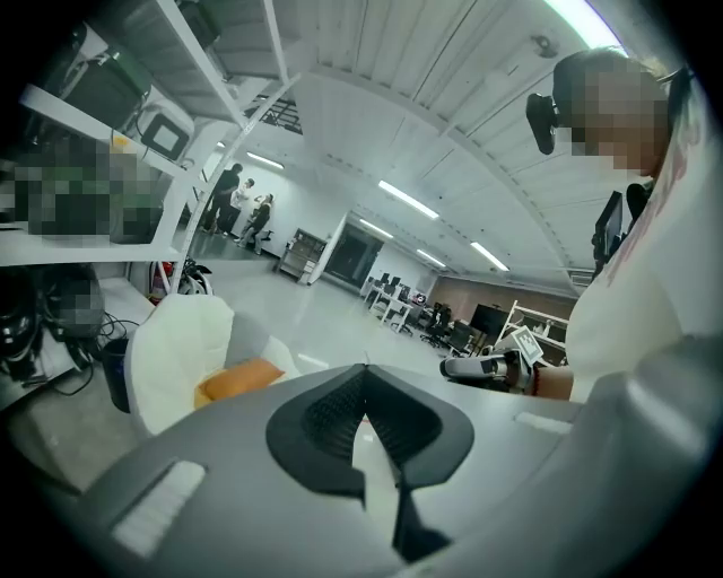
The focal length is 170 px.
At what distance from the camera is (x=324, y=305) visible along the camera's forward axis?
3580mm

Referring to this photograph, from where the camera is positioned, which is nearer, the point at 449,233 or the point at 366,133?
the point at 366,133

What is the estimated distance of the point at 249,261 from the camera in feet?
8.856

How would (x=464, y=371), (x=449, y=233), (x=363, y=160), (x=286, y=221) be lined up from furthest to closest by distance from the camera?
1. (x=286, y=221)
2. (x=449, y=233)
3. (x=363, y=160)
4. (x=464, y=371)

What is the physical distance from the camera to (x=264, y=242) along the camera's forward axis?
413.1cm

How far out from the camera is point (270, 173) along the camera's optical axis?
12.907 ft

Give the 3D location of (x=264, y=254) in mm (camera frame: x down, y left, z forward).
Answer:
(-768, 2604, 4074)

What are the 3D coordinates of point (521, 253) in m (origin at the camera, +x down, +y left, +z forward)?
(-0.656, -3.395, 2.880)

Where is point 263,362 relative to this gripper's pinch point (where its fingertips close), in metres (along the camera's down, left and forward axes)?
(0.350, 0.518, 0.637)

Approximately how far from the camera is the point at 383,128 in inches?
73.21

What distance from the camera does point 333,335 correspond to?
252.4cm

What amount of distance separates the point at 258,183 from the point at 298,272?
111.05 inches

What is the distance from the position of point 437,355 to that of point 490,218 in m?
3.179

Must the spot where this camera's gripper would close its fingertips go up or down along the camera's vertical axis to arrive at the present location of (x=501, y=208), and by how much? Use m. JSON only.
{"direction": "up", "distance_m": 1.272}

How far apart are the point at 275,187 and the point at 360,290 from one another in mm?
3979

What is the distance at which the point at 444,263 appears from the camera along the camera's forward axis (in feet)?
16.637

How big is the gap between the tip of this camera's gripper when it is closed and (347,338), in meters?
2.696

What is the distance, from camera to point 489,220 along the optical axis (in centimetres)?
264.0

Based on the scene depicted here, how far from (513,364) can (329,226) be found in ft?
15.492

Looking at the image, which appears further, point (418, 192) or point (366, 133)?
point (418, 192)

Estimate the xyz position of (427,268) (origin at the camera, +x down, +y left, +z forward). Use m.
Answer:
(-0.509, -2.059, 5.323)

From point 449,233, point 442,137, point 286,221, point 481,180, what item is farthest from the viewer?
point 286,221

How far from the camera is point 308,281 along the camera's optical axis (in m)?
4.418

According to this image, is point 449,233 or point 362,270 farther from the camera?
point 362,270

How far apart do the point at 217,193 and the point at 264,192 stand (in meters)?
1.445

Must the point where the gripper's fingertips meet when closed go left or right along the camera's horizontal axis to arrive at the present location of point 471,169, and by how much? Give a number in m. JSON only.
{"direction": "right", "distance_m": 1.466}

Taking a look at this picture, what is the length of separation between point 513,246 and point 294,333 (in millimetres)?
4362
